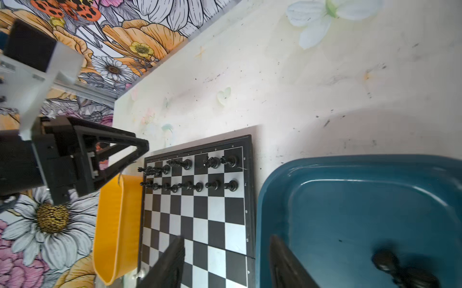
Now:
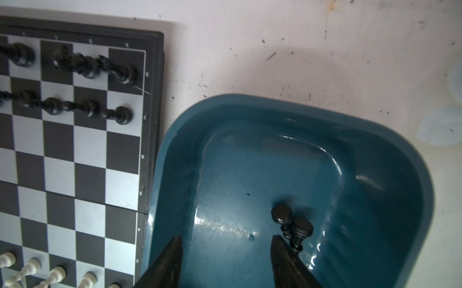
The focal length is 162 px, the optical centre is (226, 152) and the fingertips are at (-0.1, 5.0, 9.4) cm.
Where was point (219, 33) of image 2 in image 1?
[284, 121]
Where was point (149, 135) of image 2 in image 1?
[249, 195]
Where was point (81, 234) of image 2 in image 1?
[211, 274]
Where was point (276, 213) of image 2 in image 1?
[377, 260]
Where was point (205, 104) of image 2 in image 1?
[281, 169]
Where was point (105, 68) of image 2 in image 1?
[224, 161]
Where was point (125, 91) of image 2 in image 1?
[233, 171]
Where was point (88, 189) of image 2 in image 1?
[215, 238]
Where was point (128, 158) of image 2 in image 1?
[237, 213]
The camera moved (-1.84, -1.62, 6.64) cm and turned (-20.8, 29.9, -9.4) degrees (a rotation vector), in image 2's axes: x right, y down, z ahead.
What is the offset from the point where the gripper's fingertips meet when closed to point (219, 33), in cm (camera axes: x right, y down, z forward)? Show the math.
Same point in image 1: (284, 121)
Lens distortion: small, but non-square pixels can throw off triangulation
Depth by eye ≈ 15.1 cm
Right of the camera ≈ -0.7 cm
Down from the camera ≈ -10.5 cm
From the fingertips = (right, down, depth) - fingertips = (-0.7, -10.5, 15.1) - (-0.1, 5.0, 9.4) = (-0.6, -15.5, 5.7) cm
Between the fingers? no
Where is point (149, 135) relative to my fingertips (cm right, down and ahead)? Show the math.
Same point in image 1: (249, 195)
Lens distortion: small
Without the rotation = (249, 195) rotated by (20.8, -29.9, 9.4) degrees = (158, 131)
Parallax in x = 158 - 149 = 9 px, too small to triangulate
Depth by eye ≈ 15.2 cm
Right of the camera = (x - centre x) * depth / focal length = (149 - 226) * 15.2 / 162 = -7.2 cm
Down from the camera = (y - centre y) * depth / focal length = (135 - 152) * 15.2 / 162 = -1.6 cm
From the fingertips = (right, down, depth) - fingertips = (-7.2, -1.6, 15.2) - (-0.1, 5.0, 9.4) = (-7.1, -6.6, 5.8) cm
Between the fingers? no
